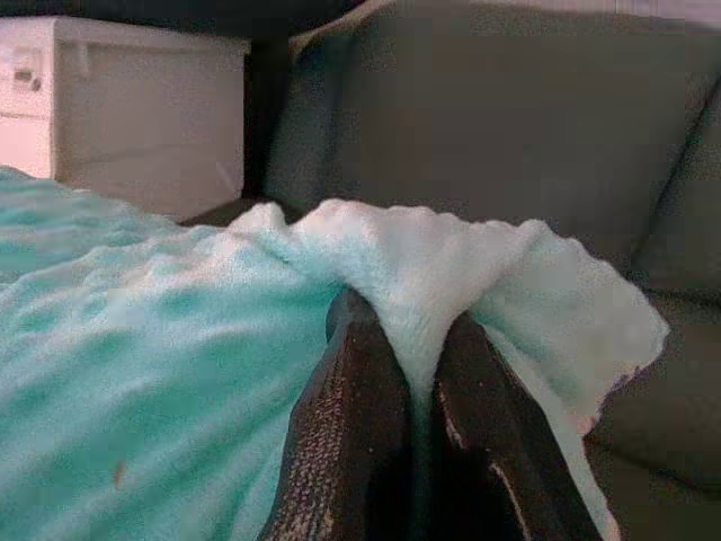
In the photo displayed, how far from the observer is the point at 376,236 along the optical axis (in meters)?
0.10

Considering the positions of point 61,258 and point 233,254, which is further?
point 61,258

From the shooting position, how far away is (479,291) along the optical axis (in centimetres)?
9.5

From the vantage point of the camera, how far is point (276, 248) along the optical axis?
0.11 m

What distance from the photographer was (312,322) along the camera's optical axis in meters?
0.10

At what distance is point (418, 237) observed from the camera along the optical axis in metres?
0.10

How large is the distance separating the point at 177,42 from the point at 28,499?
665 mm

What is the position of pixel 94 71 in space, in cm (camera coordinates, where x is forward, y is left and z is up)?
(51.0, 29.9, 22.1)

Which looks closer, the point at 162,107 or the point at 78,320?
the point at 78,320

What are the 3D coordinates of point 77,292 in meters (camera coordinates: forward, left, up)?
(0.126, 0.078, -0.006)

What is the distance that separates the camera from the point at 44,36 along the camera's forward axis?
0.48 metres

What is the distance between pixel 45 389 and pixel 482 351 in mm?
86

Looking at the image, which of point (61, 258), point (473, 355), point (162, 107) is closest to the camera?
point (473, 355)

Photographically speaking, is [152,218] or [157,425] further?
[152,218]

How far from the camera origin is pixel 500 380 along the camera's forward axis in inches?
2.63

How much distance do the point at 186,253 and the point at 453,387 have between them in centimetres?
9.9

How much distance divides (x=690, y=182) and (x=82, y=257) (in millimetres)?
664

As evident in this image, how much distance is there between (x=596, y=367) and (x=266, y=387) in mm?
84

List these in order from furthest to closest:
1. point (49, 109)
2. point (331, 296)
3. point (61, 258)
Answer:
point (49, 109) > point (61, 258) > point (331, 296)

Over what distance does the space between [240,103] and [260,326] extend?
764mm

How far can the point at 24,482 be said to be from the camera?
0.08 metres

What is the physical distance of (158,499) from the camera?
0.262 feet

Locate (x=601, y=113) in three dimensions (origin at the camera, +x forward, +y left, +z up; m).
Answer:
(0.583, -0.306, 0.199)
